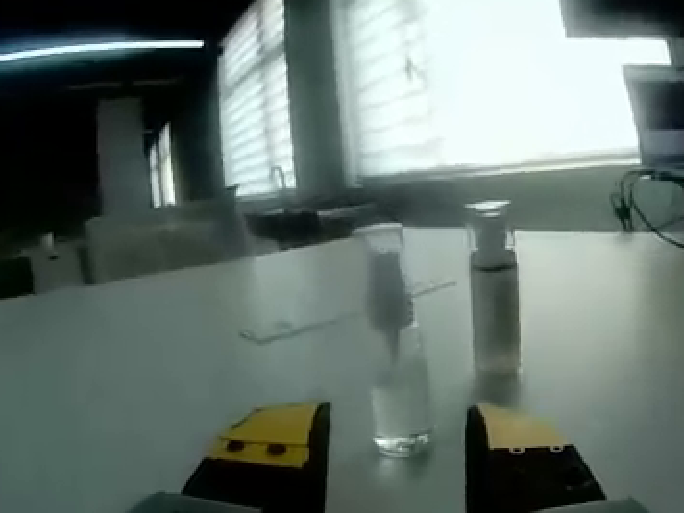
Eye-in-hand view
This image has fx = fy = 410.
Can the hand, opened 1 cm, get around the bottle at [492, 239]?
no

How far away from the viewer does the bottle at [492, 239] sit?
roughly 25.7 cm

